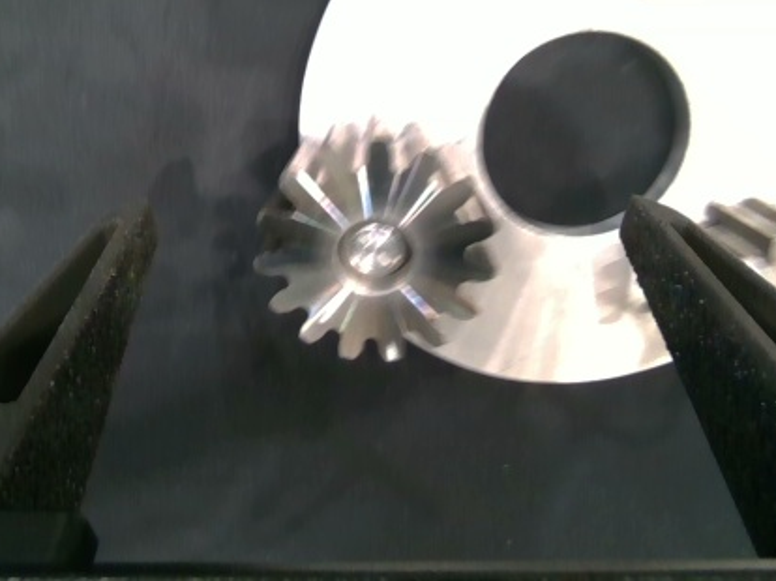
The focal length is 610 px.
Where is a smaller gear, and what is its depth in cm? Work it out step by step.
Location: (372, 225)
Edges: (290, 164), (444, 318)
Size in pixels = √((444 − 290)² + (318 − 164)²) = 218 px
Actual size ≈ 4.3 cm
Distance from the camera = focal length × actual size ÷ size in pixels = 610 × 4.3 ÷ 218 = 12.0 cm
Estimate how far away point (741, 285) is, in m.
0.096
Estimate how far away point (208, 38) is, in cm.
14.8
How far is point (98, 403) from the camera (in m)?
0.096
